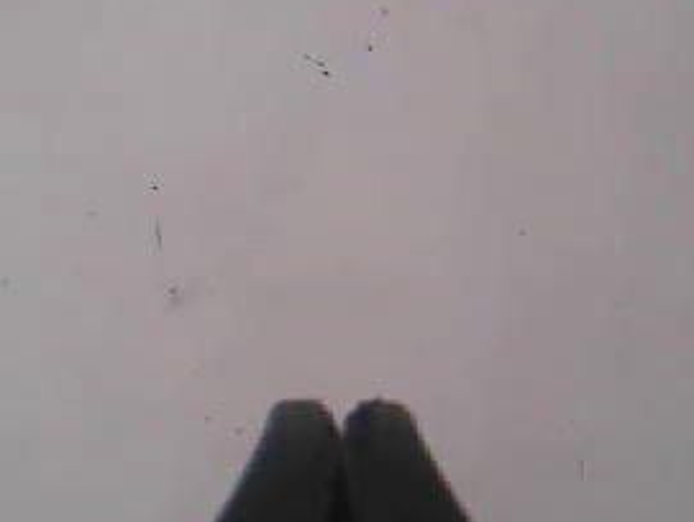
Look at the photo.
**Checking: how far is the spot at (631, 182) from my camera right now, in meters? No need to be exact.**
Looks like 0.32m.

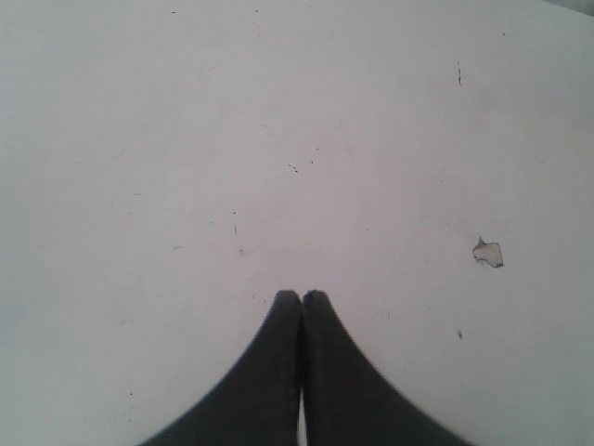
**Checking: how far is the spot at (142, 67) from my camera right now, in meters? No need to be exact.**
Looks like 0.36m.

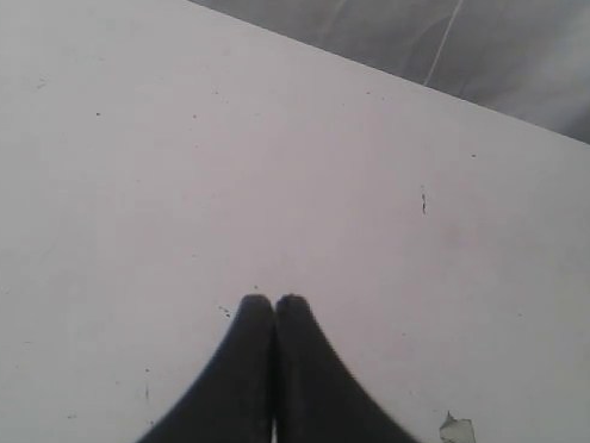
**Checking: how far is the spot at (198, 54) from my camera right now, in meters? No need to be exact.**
Looks like 0.60m.

